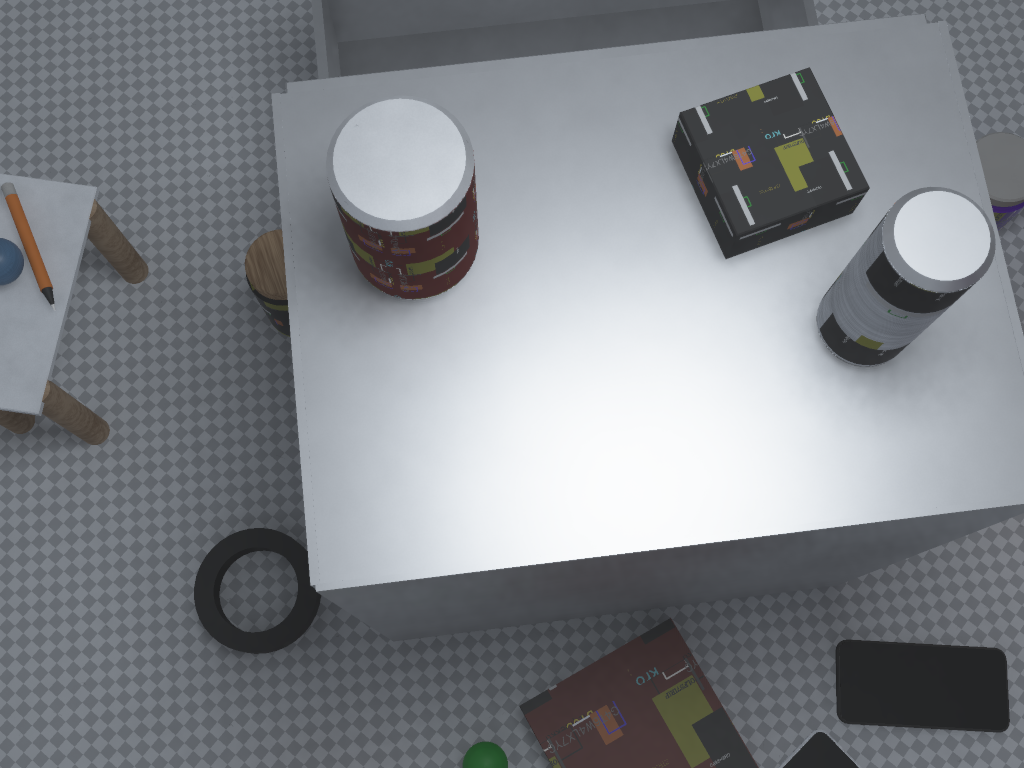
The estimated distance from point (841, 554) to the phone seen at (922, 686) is 34 cm.
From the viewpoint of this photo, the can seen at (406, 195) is 60 cm away.
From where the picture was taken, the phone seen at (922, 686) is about 109 cm away.
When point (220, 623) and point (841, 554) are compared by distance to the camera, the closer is point (841, 554).
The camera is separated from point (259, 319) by 118 cm.
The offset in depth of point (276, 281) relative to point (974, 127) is -18 cm.
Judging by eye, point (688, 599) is 105 cm from the camera.
